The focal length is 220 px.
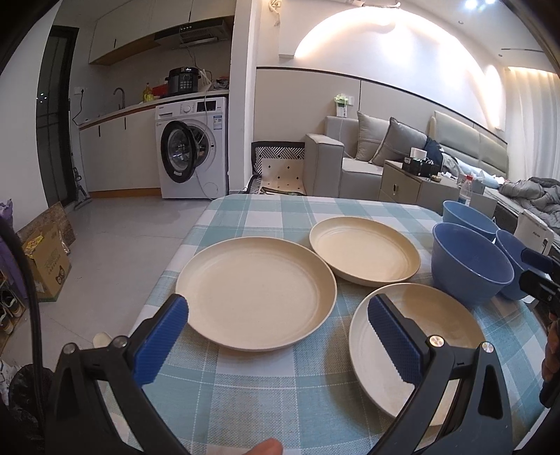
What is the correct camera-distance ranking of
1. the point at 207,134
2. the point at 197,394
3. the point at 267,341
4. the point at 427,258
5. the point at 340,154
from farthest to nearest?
the point at 207,134 → the point at 340,154 → the point at 427,258 → the point at 267,341 → the point at 197,394

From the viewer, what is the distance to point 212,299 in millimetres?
252

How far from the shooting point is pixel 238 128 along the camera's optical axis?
147.6 centimetres

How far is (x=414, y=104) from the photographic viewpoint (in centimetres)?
169.3

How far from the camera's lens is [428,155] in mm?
1387

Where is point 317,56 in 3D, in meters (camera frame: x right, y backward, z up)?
(0.391, -1.561, 1.736)

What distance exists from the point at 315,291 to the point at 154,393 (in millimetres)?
228

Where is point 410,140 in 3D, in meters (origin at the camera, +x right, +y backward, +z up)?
(1.083, -1.397, 0.752)

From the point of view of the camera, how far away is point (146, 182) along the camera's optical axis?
1.743 m

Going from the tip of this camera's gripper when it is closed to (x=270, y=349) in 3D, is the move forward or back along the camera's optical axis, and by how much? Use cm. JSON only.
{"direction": "forward", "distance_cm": 4.8}

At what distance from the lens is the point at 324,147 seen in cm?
129.0

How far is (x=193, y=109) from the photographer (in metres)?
1.339

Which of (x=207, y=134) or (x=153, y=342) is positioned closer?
(x=153, y=342)

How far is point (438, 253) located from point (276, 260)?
246mm

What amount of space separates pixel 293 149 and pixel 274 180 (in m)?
0.380

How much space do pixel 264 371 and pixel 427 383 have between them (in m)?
0.169

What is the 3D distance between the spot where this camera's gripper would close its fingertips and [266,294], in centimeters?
14.6

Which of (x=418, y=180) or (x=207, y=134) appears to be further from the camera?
(x=207, y=134)

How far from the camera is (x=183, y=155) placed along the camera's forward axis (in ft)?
4.849

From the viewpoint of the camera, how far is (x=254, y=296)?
0.264 meters

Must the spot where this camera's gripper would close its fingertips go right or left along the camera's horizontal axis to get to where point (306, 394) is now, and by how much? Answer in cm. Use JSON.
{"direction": "right", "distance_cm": 2.6}

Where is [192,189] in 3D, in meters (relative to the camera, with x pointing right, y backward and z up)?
(-0.709, -1.659, 0.353)

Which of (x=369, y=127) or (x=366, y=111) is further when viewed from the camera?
(x=366, y=111)

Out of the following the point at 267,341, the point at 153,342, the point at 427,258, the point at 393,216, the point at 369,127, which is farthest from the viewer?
the point at 369,127

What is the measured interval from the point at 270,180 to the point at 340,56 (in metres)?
1.554

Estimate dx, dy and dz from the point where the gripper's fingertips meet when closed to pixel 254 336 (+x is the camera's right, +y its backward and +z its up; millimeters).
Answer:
(-25, -81, -77)

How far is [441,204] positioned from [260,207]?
88.7cm
